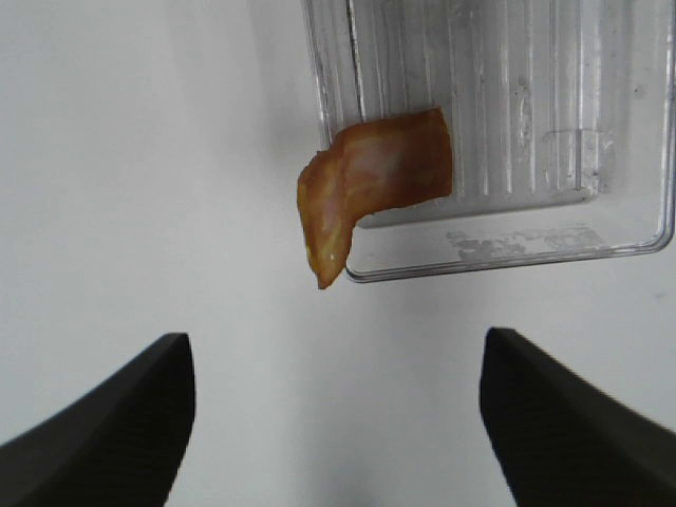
Which has the larger distance to the camera, pixel (342, 431) or the brown bacon strip seen at (370, 185)? Answer in a sentence.
Pixel (342, 431) is deeper.
Distance to pixel (146, 183) exceeds distance to pixel (604, 407) by how much in millimeters? Tell me briefly.
by 171 millimetres
Tell me how far into the scene pixel (240, 88) sits, measured from the camera. Use millimeters. Tell me briefly.
Roughly 241 millimetres from the viewpoint.
